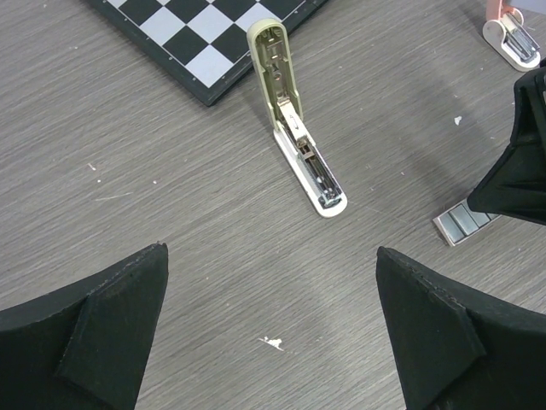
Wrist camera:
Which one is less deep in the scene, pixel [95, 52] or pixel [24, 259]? pixel [24, 259]
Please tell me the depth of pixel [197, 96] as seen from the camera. 0.360 m
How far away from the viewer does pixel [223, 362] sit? 0.315 m
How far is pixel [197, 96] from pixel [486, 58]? 0.302 m
